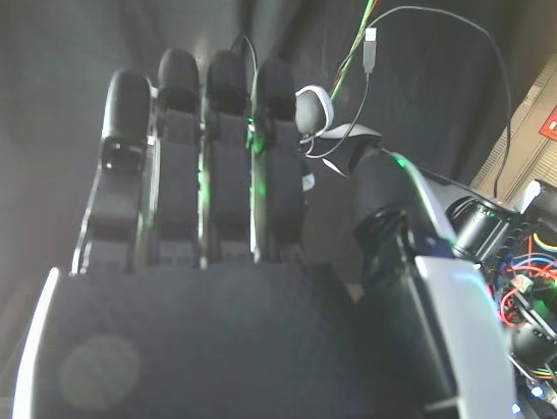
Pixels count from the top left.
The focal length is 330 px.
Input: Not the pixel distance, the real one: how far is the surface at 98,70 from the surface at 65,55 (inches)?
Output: 2.4 inches
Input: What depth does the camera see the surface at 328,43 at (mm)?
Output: 737 millimetres
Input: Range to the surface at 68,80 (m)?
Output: 0.660 metres
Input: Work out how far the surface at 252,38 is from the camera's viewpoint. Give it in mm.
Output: 703 millimetres
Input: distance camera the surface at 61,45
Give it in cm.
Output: 62.5 centimetres
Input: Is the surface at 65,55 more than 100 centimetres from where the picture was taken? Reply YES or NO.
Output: NO
